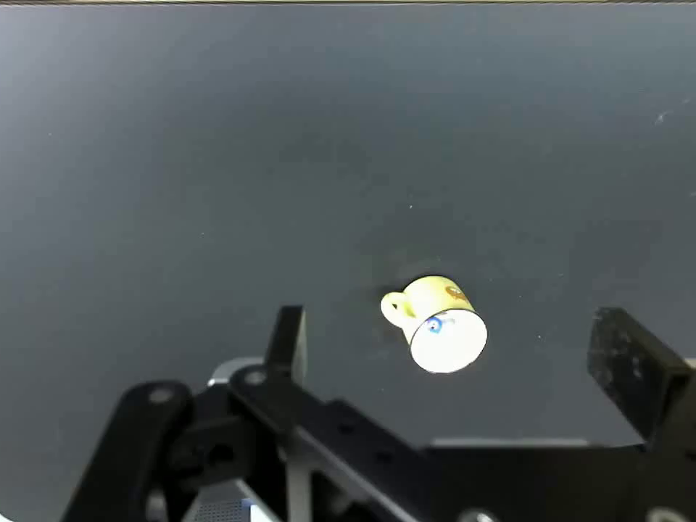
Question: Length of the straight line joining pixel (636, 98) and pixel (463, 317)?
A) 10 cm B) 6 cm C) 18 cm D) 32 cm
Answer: D

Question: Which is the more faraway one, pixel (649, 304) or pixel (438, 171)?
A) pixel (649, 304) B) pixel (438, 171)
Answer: A

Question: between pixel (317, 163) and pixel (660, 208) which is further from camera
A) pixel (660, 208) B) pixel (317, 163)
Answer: A

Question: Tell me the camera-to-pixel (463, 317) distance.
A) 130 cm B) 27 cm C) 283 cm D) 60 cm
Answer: D

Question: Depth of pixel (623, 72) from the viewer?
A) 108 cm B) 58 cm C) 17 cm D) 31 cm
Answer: B

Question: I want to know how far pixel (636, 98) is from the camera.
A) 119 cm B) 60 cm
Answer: B

